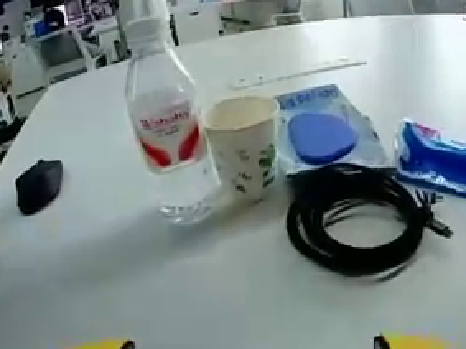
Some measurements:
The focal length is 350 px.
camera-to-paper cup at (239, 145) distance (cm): 27.7
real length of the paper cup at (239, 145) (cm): 9.5
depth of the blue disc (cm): 38.8
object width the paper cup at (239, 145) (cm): 5.6
